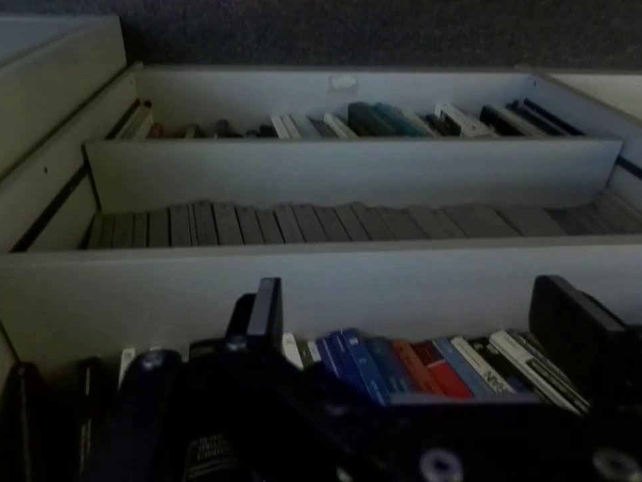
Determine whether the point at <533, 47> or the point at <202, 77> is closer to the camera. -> the point at <202, 77>
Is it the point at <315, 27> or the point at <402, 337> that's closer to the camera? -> the point at <402, 337>
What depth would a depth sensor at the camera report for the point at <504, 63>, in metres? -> 1.315 m
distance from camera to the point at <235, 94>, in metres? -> 1.153 m
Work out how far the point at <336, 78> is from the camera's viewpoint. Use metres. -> 1.173 m
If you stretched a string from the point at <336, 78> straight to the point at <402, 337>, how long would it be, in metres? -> 0.795 m
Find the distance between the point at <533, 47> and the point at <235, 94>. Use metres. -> 0.850 m
